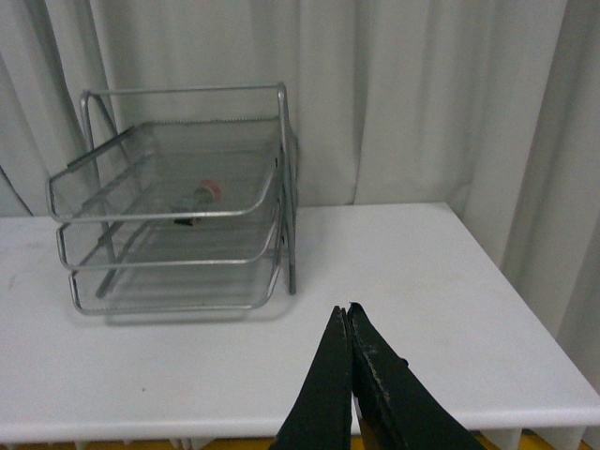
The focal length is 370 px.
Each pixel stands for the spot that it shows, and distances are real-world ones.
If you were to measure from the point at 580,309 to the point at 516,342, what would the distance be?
377 millimetres

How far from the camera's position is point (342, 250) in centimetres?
60.9

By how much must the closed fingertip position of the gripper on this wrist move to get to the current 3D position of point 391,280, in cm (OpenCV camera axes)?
(12.5, 5.2, 44.4)

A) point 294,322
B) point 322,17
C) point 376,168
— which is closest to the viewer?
point 294,322

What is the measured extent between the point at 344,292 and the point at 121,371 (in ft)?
0.958

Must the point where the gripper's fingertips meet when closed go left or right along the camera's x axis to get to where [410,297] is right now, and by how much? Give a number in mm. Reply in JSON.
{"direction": "right", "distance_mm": 143}

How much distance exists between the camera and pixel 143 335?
46.0cm

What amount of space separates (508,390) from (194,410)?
32.2 centimetres

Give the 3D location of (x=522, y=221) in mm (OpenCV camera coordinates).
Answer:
(436, -15, 728)

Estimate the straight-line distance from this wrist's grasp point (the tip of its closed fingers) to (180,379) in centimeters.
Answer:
36.1

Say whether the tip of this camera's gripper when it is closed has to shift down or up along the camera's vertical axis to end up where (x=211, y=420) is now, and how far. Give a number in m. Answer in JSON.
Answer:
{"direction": "down", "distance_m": 0.164}

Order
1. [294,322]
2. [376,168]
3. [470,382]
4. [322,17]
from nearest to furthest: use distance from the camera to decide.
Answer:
1. [470,382]
2. [294,322]
3. [322,17]
4. [376,168]

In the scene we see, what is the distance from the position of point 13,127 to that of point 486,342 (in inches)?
32.25

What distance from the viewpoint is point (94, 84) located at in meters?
0.596

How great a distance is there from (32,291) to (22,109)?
0.319m

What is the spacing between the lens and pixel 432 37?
0.590m

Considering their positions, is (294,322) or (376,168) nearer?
(294,322)

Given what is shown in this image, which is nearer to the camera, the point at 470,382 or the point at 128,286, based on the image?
the point at 470,382

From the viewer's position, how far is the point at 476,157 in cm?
70.3

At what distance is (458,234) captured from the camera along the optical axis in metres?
0.647

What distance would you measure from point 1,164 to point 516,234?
3.286ft

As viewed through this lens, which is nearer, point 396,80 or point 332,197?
point 396,80

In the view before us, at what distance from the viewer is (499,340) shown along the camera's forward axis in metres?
0.442

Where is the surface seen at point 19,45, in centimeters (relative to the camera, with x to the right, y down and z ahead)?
(-42.7, -27.9, 56.2)

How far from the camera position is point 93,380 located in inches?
15.97

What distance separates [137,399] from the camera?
384 millimetres

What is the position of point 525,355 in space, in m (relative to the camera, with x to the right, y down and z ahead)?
(0.255, 0.143, 0.420)
